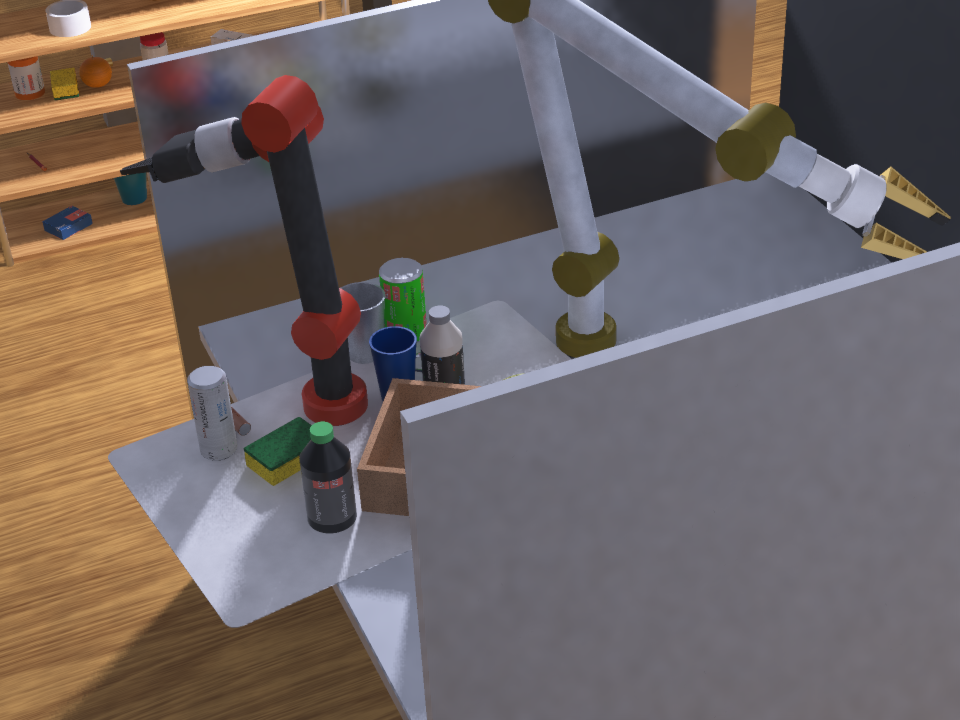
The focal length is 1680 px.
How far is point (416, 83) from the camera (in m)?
2.717
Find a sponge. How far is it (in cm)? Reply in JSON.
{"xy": [279, 451], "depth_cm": 232.7}
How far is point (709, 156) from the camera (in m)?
3.055
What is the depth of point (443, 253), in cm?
292.7
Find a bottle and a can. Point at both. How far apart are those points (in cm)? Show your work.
Bottle: pixel (442, 349), depth ≈ 239.1 cm
Can: pixel (404, 294), depth ≈ 251.1 cm
Difference in the image plane ≈ 10.2 cm
Depth difference = 251.1 − 239.1 = 12.0 cm
Total distance = √(difference in the image plane² + depth difference²) = √(10.2² + 12.0²) = 15.7 cm
